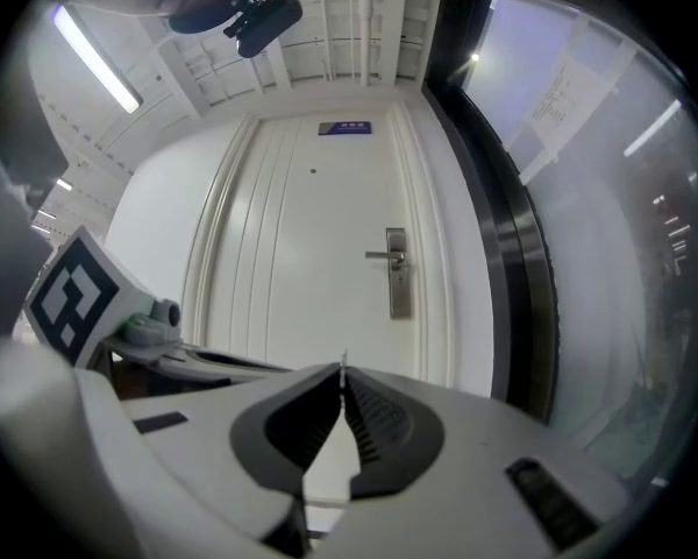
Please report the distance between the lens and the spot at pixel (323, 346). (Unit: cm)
54 centimetres

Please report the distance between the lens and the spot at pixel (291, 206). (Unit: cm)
65 centimetres

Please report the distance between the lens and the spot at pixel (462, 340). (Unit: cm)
50 centimetres

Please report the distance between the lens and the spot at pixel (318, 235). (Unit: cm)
62 centimetres

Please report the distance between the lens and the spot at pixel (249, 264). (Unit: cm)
61 centimetres

